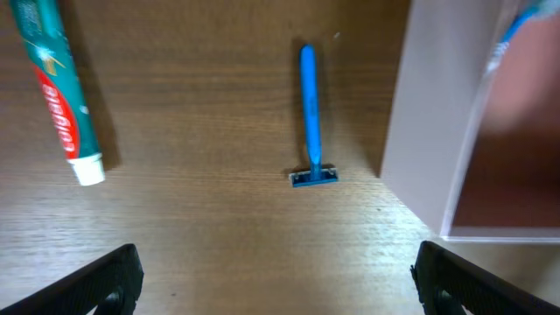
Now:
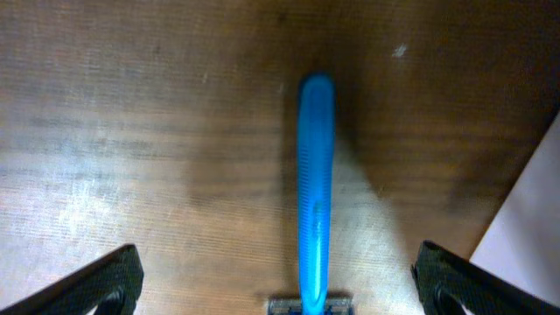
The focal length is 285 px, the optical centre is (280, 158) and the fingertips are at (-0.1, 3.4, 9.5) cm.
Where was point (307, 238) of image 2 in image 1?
[308, 117]
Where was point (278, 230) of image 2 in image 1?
[293, 127]
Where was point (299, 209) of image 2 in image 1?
[303, 105]
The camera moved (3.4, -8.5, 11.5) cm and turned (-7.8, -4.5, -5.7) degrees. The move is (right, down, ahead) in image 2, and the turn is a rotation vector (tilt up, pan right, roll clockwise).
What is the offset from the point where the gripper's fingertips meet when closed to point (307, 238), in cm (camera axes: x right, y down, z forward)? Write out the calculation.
Same point in image 1: (308, 117)
Lens distortion: small
With the camera's turn undone = (308, 117) rotated by (7.8, 4.5, 5.7) degrees = (338, 80)
Shift in y = 80 − 238 = -158 px
Pixels from centre = 80 − 158 = -78 px
Depth = (focal length × move down − pixels from centre × move ahead) ÷ shift = (285 × (-8.5) − (-78) × 11.5) ÷ (-158) = (-2422.5 − (-897)) ÷ (-158) = -1525.5 ÷ (-158) = 9.7 cm
Right of the camera = (x − centre x) × depth ÷ focal length = (307 − 280) × 9.7 ÷ 285 = 0.9 cm
Down from the camera = (y − centre y) × depth ÷ focal length = (238 − 158) × 9.7 ÷ 285 = 2.7 cm
From the fingertips = (right, down, depth) − fingertips = (0.9, 2.7, 9.7) − (-0.1, 3.4, 9.5) = (1.0, -0.7, 0.2) cm
Between the fingers? yes
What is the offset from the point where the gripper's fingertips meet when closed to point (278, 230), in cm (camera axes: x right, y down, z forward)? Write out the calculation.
Same point in image 1: (293, 127)
Lens distortion: small
With the camera's turn undone = (293, 127) rotated by (7.8, 4.5, 5.7) degrees = (321, 89)
Shift in y = 89 − 230 = -141 px
Pixels from centre = 89 − 158 = -69 px
Depth = (focal length × move down − pixels from centre × move ahead) ÷ shift = (285 × (-8.5) − (-69) × 11.5) ÷ (-141) = (-2422.5 − (-793.5)) ÷ (-141) = -1629 ÷ (-141) = 11.6 cm
Right of the camera = (x − centre x) × depth ÷ focal length = (278 − 280) × 11.6 ÷ 285 = -0.1 cm
Down from the camera = (y − centre y) × depth ÷ focal length = (230 − 158) × 11.6 ÷ 285 = 2.9 cm
From the fingertips = (right, down, depth) − fingertips = (-0.1, 2.9, 11.6) − (-0.1, 3.4, 9.5) = (0.0, -0.5, 2.1) cm
Between the fingers? no
